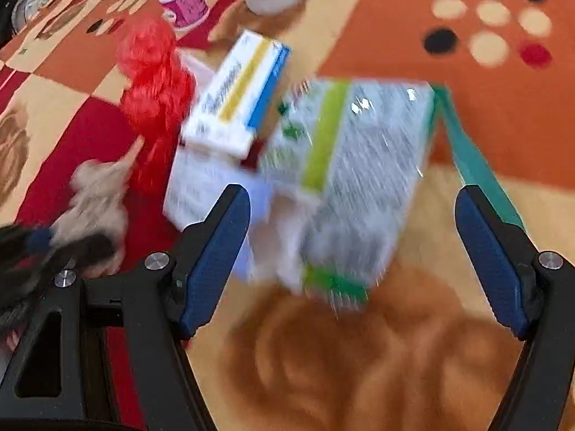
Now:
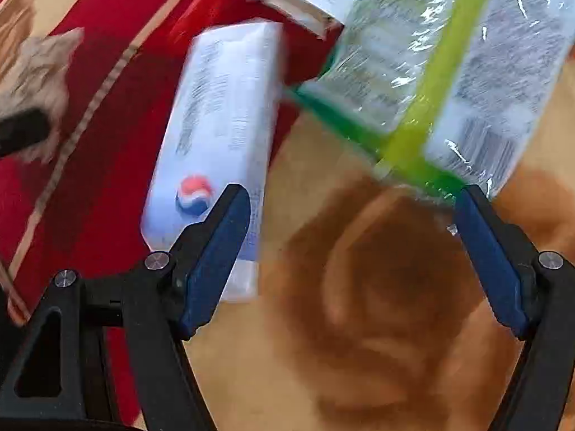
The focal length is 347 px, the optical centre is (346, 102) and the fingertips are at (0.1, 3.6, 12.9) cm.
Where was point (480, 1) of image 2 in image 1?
[331, 141]
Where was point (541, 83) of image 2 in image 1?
[395, 195]
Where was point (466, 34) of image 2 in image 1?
[323, 168]
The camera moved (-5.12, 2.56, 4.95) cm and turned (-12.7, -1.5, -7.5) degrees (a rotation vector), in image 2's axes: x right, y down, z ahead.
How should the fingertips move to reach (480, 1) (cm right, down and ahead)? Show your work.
Same point in image 1: (331, 141)
Lens distortion: too large to triangulate
Depth by eye ≈ 13.1 cm
Right of the camera ≈ 5.5 cm
Down from the camera ≈ -4.2 cm
Offset = (right, down, depth) - fingertips = (5.5, -4.2, 13.1) - (0.1, 3.6, 12.9) = (5.4, -7.8, 0.2) cm
Would the fingertips close on that exact spot? no
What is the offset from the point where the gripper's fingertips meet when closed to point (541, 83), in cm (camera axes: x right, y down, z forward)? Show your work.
Same point in image 1: (395, 195)
Lens distortion: too large to triangulate
Depth by eye ≈ 12.5 cm
Right of the camera ≈ 7.9 cm
Down from the camera ≈ -0.8 cm
Offset = (right, down, depth) - fingertips = (7.9, -0.8, 12.5) - (0.1, 3.6, 12.9) = (7.8, -4.4, -0.4) cm
Would the fingertips close on that exact spot? no
